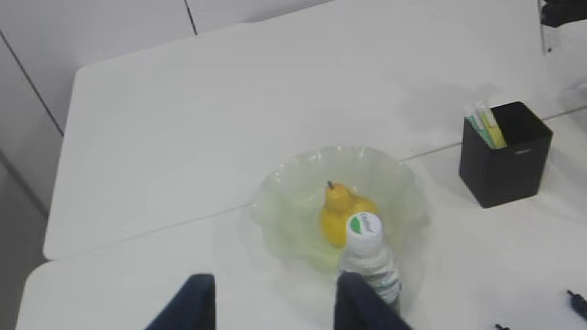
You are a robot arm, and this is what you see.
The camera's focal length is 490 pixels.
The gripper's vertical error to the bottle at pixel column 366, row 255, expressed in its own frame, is 15 centimeters down.
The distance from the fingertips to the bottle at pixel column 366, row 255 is 34 centimeters.
